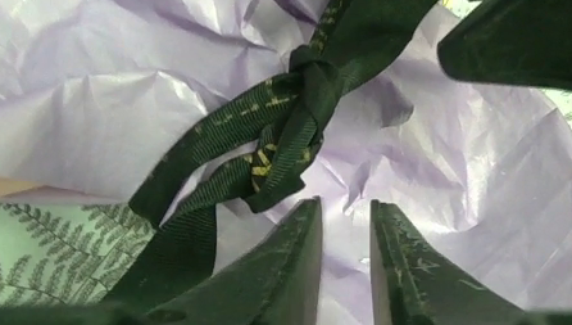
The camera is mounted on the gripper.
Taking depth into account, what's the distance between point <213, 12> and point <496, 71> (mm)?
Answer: around 100mm
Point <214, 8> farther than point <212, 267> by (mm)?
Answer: around 26mm
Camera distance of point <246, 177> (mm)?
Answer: around 159mm
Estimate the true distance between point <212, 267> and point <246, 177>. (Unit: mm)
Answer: around 28mm
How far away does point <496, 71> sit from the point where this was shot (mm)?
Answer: around 127mm
